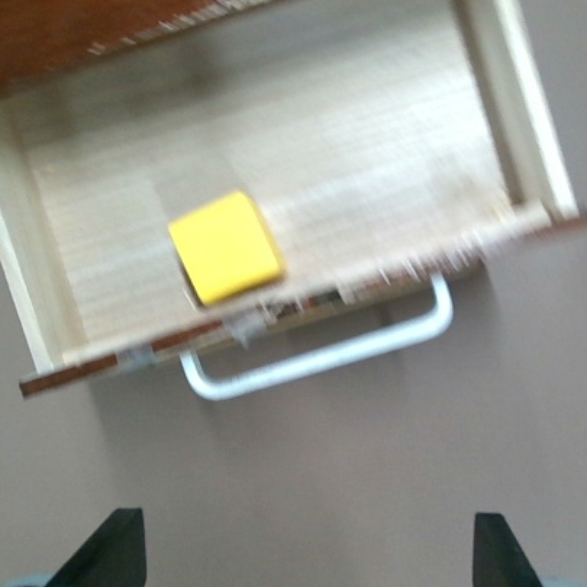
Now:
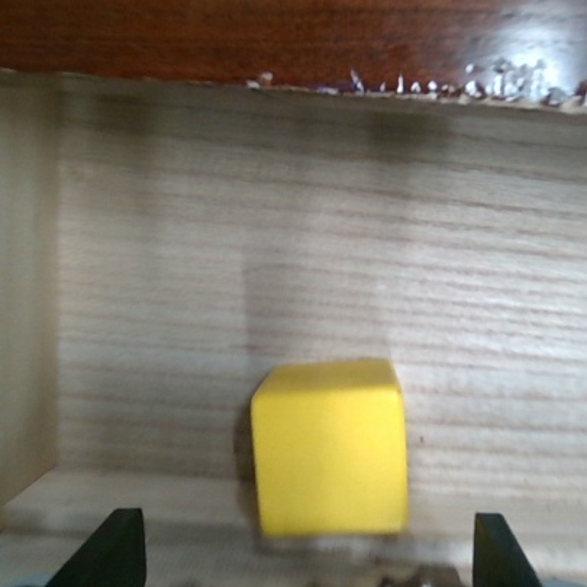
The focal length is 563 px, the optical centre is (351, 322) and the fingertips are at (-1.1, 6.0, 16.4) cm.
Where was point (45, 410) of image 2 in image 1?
[72, 313]
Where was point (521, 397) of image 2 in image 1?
[343, 197]
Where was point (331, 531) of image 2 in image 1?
[238, 287]
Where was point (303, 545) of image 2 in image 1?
[230, 305]
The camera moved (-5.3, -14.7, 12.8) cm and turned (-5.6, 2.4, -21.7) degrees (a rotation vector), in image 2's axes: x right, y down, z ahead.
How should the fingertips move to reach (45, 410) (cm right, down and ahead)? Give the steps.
Same point in image 1: (72, 313)
Lens distortion: small
Without the rotation = (72, 313) rotated by (5.6, -2.4, 21.7) degrees = (73, 147)
Parallax in y = 147 - 410 = -263 px
Pixels from centre = 147 - 322 = -175 px
Depth = (focal length * move down - pixels from centre * move ahead) / parallax = (563 * (-14.7) - (-175) * 12.8) / (-263) = (-8276.1 - (-2240)) / (-263) = -6036.1 / (-263) = 23.0 cm
Right of the camera = (x - centre x) * depth / focal length = (45 - 351) * 23.0 / 563 = -12.5 cm
Down from the camera = (y - centre y) * depth / focal length = (410 - 322) * 23.0 / 563 = 3.6 cm
Offset = (right, down, depth) - fingertips = (-12.5, 3.6, 23.0) - (-1.1, 6.0, 16.4) = (-11.4, -2.4, 6.6) cm
Between the fingers? no
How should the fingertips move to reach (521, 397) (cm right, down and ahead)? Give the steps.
Same point in image 1: (343, 197)
Lens distortion: small
Without the rotation = (343, 197) rotated by (5.6, -2.4, 21.7) degrees = (378, 141)
Parallax in y = 141 - 397 = -256 px
Pixels from centre = 141 - 322 = -181 px
Depth = (focal length * move down - pixels from centre * move ahead) / parallax = (563 * (-14.7) - (-181) * 12.8) / (-256) = (-8276.1 - (-2316.8)) / (-256) = -5959.3 / (-256) = 23.3 cm
Right of the camera = (x - centre x) * depth / focal length = (521 - 351) * 23.3 / 563 = 7.0 cm
Down from the camera = (y - centre y) * depth / focal length = (397 - 322) * 23.3 / 563 = 3.1 cm
Offset = (right, down, depth) - fingertips = (7.0, 3.1, 23.3) - (-1.1, 6.0, 16.4) = (8.1, -2.9, 6.9) cm
Between the fingers? no
